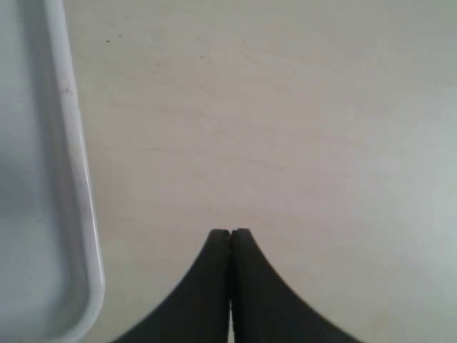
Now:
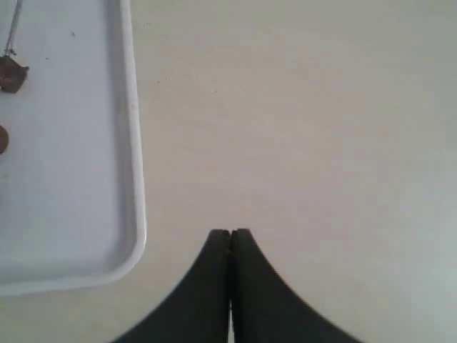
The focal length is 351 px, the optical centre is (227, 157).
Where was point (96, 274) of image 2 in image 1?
[36, 331]
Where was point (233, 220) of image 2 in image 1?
hidden
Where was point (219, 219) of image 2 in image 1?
hidden
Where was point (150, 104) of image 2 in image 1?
[95, 84]
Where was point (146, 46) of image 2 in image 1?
out of view
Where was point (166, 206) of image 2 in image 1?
[131, 237]
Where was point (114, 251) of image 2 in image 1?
[59, 302]
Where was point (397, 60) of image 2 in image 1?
out of view
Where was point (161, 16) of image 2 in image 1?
out of view
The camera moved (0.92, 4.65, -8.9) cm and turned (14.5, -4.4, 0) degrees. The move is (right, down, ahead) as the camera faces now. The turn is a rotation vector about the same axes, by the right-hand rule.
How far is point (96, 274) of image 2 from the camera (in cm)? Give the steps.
Match in image 1: (36, 331)
Lens distortion: small
Corrected for the turn = (36, 331) rotated by (-14.5, 4.4, 0) degrees = (39, 449)
Parallax in y = 449 - 274 = 175 px
Pixels from centre = 449 - 157 = 292 px
Depth = (focal length · move down - pixels from centre · move ahead) / parallax = (351 · 4.65 - 292 · (-8.9)) / 175 = (1632.15 - (-2598.8)) / 175 = 4230.95 / 175 = 24.2 cm
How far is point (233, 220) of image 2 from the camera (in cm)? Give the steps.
Match in image 1: hidden, so can't triangulate
Depth ≈ 25.3 cm
